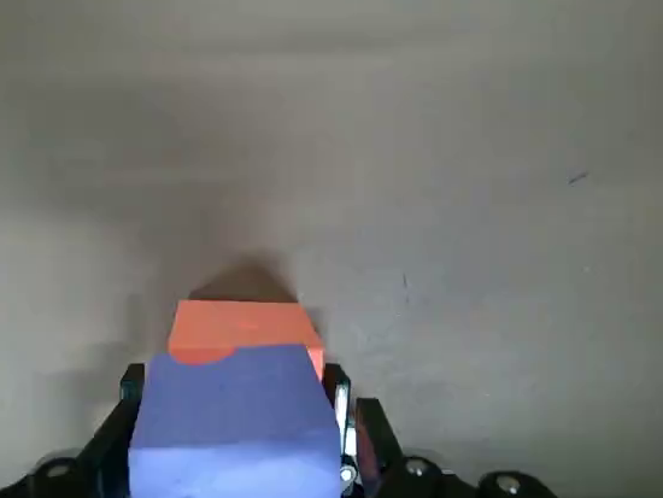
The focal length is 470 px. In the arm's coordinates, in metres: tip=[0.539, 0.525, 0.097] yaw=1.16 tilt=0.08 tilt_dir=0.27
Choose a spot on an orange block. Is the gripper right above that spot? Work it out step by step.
Orange block: at (209, 328)
Spot straight below the gripper: (253, 410)
Error right in the picture ≈ -0.018 m
Error up in the picture ≈ 0.016 m
Picture right, in the arm's axes = (cos(yaw), sin(yaw)) = (cos(1.16), sin(1.16)) = (0.399, 0.917)
Picture up, in the arm's axes = (-sin(yaw), cos(yaw)) = (-0.917, 0.399)
Move = error right × picture right + error up × picture up = -0.018 × (0.399, 0.917) + 0.016 × (-0.917, 0.399) = (-0.022, -0.010) m
New position = tip + move = (0.539, 0.525) + (-0.022, -0.010) = (0.517, 0.515) m
Length of the move = √((-0.022)² + (-0.010)²) = 0.024 m
Lined up (within 0.02 m)? 0.024 ≥ 0.02, so no
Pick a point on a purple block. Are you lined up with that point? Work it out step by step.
Purple block: at (235, 443)
Spot straight below the gripper: (253, 410)
Error right in the picture ≈ -0.004 m
Error up in the picture ≈ 0.012 m (as if seen from straight overhead; perspective puts the point's pixel below the landing spot)
Picture right, in the arm's axes = (cos(yaw), sin(yaw)) = (cos(1.16), sin(1.16)) = (0.399, 0.917)
Picture up, in the arm's axes = (-sin(yaw), cos(yaw)) = (-0.917, 0.399)
Move = error right × picture right + error up × picture up = -0.004 × (0.399, 0.917) + 0.012 × (-0.917, 0.399) = (-0.013, 0.001) m
New position = tip + move = (0.539, 0.525) + (-0.013, 0.001) = (0.526, 0.526) m
Length of the move = √((-0.013)² + 0.001²) = 0.013 m
Lined up (within 0.02 m)? 0.013 < 0.02, so yes
